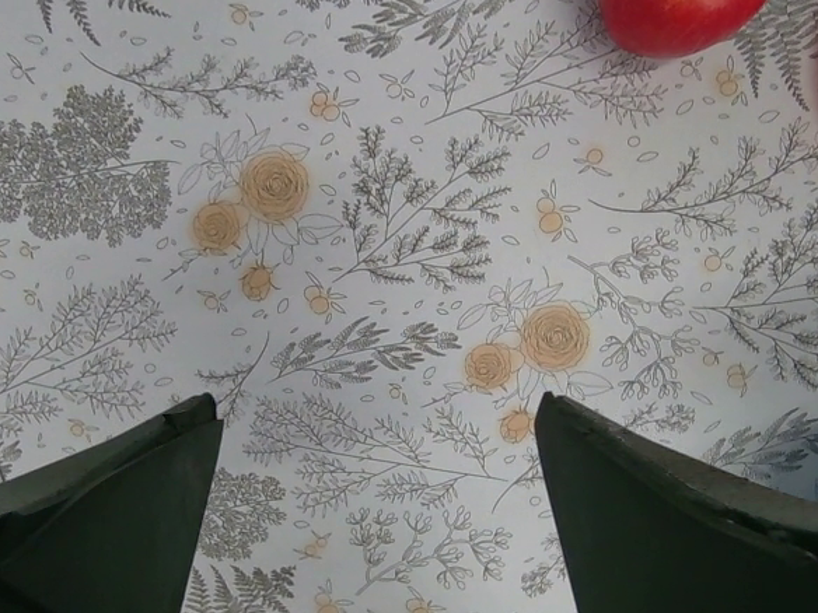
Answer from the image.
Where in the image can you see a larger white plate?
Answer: Larger white plate not visible.
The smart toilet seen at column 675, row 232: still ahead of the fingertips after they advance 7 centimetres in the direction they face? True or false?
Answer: Not in view.
Point to an apple.
Answer: column 668, row 21
